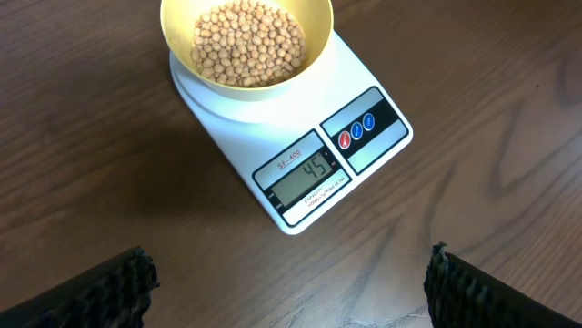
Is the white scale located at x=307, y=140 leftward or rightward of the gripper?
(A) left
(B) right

B

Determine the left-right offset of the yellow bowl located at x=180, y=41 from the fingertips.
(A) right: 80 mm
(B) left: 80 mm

B

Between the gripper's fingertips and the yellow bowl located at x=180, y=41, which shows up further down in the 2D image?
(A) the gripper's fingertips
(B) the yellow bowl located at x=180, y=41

A

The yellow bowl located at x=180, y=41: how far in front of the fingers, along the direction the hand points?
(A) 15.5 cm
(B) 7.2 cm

A

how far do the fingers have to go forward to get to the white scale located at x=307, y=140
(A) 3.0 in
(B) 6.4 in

B

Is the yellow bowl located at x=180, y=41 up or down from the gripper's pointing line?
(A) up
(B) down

A

